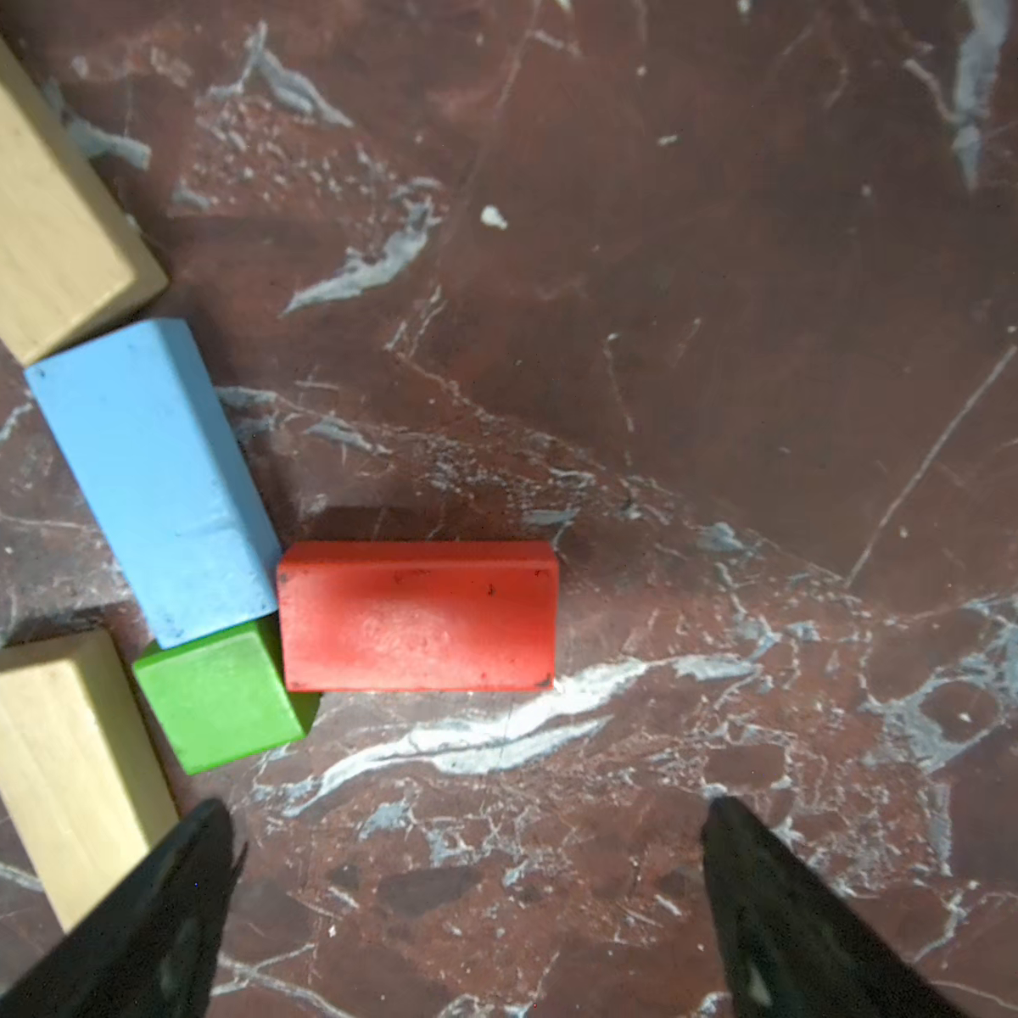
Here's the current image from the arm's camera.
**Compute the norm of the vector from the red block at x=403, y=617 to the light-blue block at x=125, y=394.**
Roughly 70 mm.

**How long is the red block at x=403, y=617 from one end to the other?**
Roughly 60 mm.

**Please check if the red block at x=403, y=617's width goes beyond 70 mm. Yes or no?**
No.

